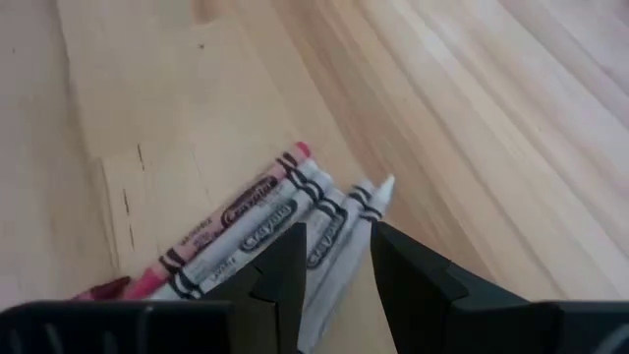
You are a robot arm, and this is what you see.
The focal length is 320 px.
Question: Measure how far the grey crayon at <339, 241> is from the gripper's fingertips. Report lengths in metres. Digits only.
Answer: 0.022

Question: Should the end effector go left or right so it's aligned with the pink crayon at <236, 211>?
Answer: left

Question: How deep is the pink crayon at <236, 211> relative to the fingertips, in the gripper's pointing direction? Report lengths in metres. Digits only.
Answer: 0.023

